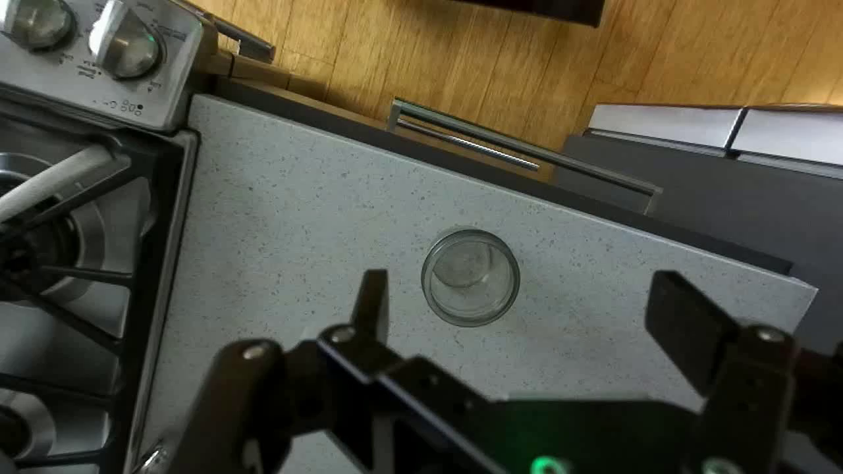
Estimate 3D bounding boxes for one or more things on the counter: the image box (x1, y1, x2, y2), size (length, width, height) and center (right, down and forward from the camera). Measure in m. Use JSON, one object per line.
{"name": "clear glass cup", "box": [422, 229, 520, 327], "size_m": [0.104, 0.095, 0.071], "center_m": [0.045, 0.037, 0.459]}

